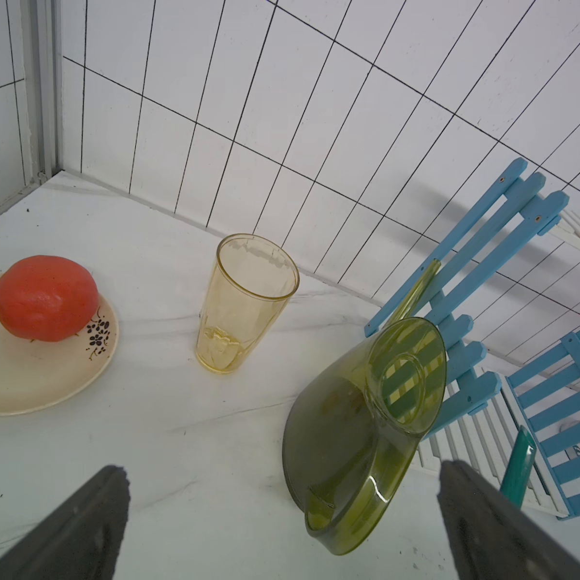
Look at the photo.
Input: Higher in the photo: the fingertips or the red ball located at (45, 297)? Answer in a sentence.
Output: In the photo, the red ball located at (45, 297) appears higher than the fingertips.
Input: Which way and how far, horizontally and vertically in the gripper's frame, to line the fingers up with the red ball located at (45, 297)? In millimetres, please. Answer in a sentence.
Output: The in-plane displacement from the gripper axis to the red ball located at (45, 297) amounts to 191 mm left and 44 mm down.
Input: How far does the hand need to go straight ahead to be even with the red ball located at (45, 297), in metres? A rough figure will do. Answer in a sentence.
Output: The along-axis distance from the fingertips to the red ball located at (45, 297) works out to 0.19 m.
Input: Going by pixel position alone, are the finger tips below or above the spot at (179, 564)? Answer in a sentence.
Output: In the picture, the finger tips are above the spot at (179, 564).
